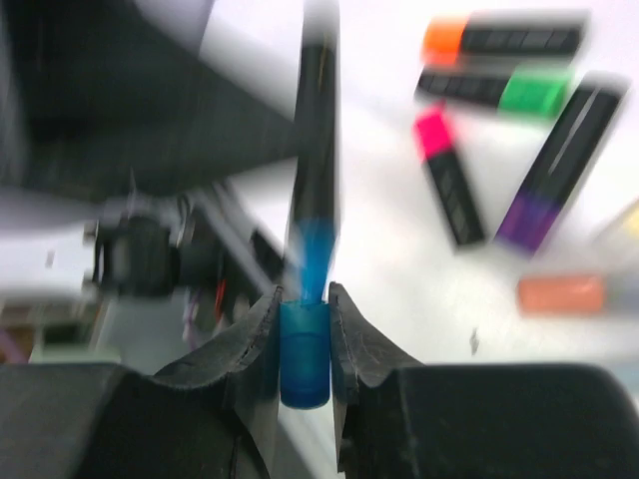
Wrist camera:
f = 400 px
Q1. Grasp planning: width of the pink cap?
A1. 2.2 centimetres

Q2. What is the longest measurement of the pink highlighter?
A2. 10.1 centimetres

Q3. Tell me how far into the scene the pink highlighter sits, measured from the camera.
A3. 27.6 centimetres

